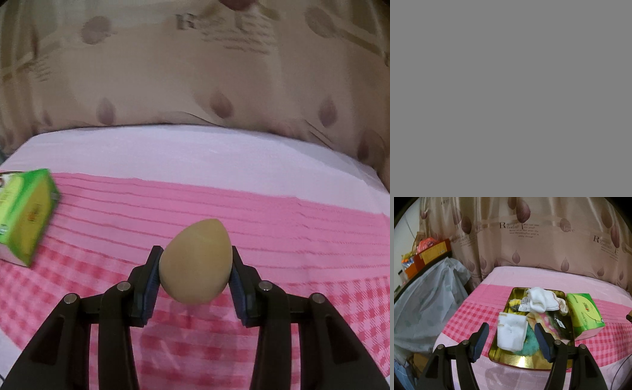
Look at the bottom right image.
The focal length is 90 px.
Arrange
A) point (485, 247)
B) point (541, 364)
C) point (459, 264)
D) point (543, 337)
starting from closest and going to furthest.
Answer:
1. point (543, 337)
2. point (541, 364)
3. point (485, 247)
4. point (459, 264)

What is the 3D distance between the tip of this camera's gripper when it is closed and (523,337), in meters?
0.064

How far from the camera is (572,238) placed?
0.311 m

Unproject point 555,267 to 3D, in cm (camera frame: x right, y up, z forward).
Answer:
(25.1, 17.9, 45.6)

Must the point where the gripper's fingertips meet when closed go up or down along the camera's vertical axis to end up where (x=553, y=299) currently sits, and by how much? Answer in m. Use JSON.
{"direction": "up", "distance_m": 0.034}

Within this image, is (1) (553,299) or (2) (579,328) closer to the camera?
(2) (579,328)

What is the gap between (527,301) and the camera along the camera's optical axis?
24.4 centimetres

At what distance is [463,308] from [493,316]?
13.2 cm

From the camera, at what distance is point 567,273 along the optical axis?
439 millimetres

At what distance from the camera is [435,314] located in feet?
1.686

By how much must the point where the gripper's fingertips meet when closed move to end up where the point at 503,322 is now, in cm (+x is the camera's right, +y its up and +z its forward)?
(-1.5, -1.2, 5.3)

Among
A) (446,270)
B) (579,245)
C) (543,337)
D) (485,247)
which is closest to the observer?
(543,337)

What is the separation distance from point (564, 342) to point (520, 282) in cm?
32.3

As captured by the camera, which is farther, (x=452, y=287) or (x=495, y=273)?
(x=452, y=287)

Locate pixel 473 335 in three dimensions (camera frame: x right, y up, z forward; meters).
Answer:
(-0.039, -0.038, 0.084)

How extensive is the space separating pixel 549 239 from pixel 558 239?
1.83 inches

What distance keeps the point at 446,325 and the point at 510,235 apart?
0.535 metres

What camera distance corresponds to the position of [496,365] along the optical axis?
16.9 centimetres

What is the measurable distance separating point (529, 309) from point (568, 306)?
0.368 ft

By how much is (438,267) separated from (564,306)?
0.799 meters

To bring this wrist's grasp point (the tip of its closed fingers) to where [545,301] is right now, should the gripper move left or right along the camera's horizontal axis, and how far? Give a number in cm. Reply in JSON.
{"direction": "right", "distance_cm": 6.9}

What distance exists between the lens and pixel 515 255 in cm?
50.1

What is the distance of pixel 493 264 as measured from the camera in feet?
1.931

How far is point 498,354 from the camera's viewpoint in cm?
18.7

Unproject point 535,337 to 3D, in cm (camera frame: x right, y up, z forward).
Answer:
(5.3, -8.5, 18.7)

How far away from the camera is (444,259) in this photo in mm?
544

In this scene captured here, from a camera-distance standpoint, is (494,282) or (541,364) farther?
(494,282)
